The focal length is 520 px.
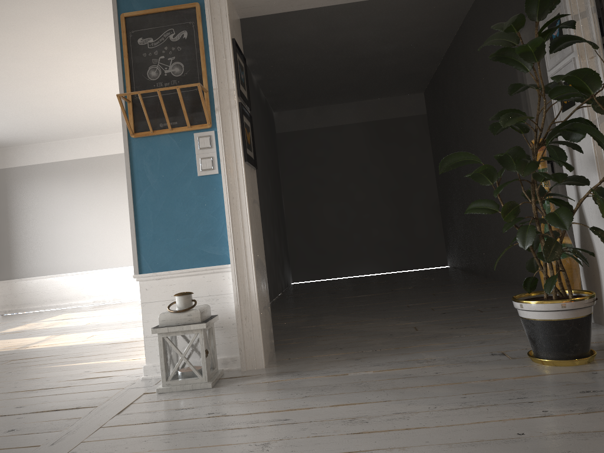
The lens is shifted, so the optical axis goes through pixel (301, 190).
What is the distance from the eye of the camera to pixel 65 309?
28.7 feet

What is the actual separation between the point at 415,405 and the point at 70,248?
8.60 meters

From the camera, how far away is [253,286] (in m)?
2.96

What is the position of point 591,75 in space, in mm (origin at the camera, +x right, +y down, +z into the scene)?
(1231, -492, 2220)

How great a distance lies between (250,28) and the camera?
5572 mm

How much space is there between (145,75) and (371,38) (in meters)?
3.75

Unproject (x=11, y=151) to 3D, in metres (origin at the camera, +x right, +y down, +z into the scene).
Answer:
(-5.32, -0.71, 9.56)

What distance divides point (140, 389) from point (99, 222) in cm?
711

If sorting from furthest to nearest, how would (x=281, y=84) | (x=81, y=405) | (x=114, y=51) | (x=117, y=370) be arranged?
(x=281, y=84), (x=114, y=51), (x=117, y=370), (x=81, y=405)

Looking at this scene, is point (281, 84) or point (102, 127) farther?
point (102, 127)

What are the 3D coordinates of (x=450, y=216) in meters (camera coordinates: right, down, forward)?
(2.29, 0.40, 8.07)

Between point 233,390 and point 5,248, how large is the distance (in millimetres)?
8518

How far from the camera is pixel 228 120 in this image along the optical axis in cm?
305

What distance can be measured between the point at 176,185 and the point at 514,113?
1.88 meters

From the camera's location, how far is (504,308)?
397 cm

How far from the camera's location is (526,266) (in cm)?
268

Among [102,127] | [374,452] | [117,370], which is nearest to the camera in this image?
[374,452]

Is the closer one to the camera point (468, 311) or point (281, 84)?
point (468, 311)

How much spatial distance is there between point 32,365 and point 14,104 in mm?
4609

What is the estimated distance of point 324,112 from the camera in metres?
9.16

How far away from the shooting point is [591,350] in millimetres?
2421

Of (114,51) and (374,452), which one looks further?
(114,51)

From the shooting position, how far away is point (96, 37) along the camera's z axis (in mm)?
5374
